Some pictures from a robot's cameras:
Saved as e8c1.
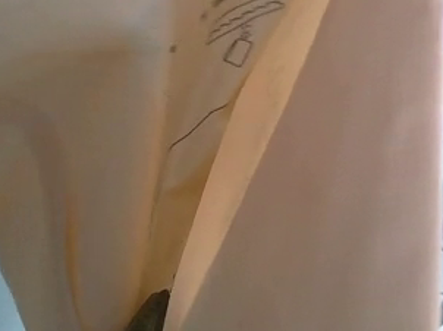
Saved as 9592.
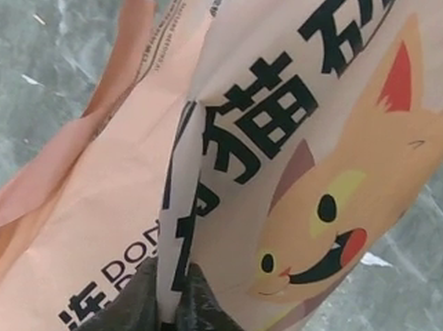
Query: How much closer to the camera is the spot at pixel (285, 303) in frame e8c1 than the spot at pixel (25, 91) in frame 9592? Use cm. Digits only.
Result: 20.4
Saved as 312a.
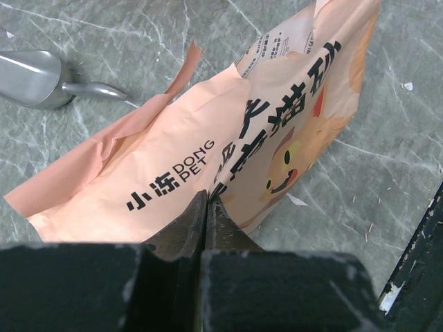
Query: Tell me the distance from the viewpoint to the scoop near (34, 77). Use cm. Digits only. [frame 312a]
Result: 38.8
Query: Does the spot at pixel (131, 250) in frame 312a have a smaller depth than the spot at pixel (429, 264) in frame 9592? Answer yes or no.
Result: yes
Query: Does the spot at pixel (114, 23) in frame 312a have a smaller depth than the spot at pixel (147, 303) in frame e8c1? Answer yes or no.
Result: no
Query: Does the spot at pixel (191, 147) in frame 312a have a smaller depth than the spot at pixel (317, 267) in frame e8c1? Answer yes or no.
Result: no
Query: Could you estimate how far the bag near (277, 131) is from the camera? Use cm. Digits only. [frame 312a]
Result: 14.7
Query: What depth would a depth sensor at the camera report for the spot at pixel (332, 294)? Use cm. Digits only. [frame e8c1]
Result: 7.8
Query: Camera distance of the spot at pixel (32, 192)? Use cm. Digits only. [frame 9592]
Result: 17.6
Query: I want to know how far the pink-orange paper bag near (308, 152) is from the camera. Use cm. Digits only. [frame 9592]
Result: 14.4
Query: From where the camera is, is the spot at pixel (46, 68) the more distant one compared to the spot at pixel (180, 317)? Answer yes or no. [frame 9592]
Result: yes
